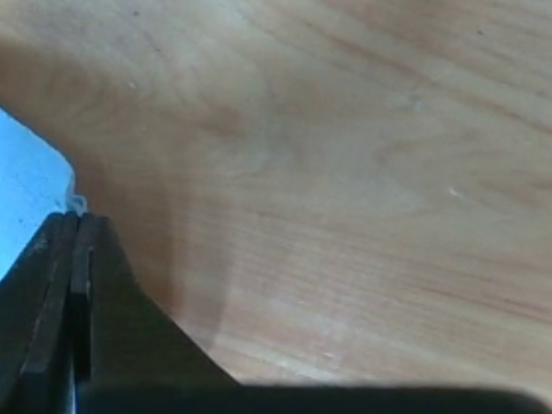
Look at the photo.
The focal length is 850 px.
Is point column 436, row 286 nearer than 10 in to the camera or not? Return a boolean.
True
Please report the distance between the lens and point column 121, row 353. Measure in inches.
3.3 in.
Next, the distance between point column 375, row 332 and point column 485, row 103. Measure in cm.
5.6 cm.
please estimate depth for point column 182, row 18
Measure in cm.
15.4 cm.
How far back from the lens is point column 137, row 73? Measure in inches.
6.4 in.
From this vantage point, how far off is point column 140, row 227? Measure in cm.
18.2 cm.
